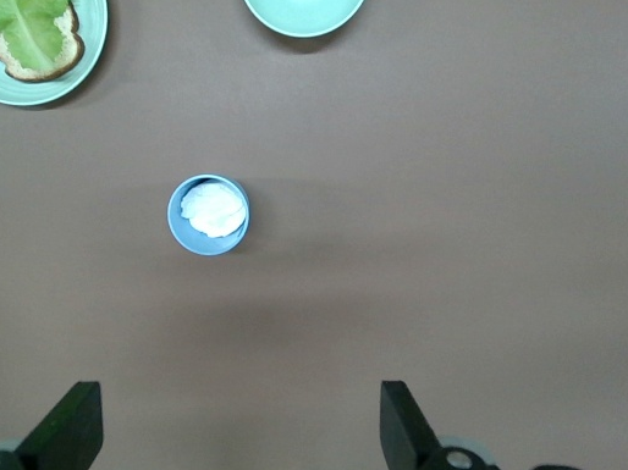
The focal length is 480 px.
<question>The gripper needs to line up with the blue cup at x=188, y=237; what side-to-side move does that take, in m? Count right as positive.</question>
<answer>-0.084</answer>
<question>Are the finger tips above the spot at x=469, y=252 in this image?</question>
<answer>no</answer>
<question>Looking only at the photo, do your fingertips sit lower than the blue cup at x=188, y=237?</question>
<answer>yes</answer>
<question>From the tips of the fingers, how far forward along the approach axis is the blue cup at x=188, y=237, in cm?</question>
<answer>36.8</answer>
